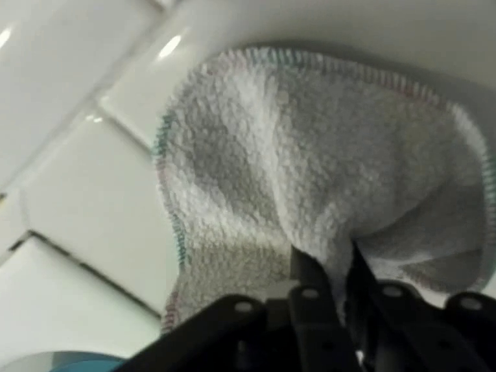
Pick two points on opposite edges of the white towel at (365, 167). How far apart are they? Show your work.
Physical size ~ 10.4 cm
Opposite edges: (162, 195), (492, 150)
Size in the image = sqrt((492 - 162)**2 + (195 - 150)**2) = 333 px
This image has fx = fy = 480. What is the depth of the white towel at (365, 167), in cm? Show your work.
Depth = focal length * physical size / size in the image = 480 * 10.4 / 333 = 15.0 cm
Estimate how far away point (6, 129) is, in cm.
15.7
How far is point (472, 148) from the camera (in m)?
0.15
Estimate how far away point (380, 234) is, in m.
0.16
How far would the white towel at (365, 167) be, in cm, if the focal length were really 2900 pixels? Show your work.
Depth = focal length * physical size / size in the image = 2900 * 10.4 / 333 = 90.6 cm
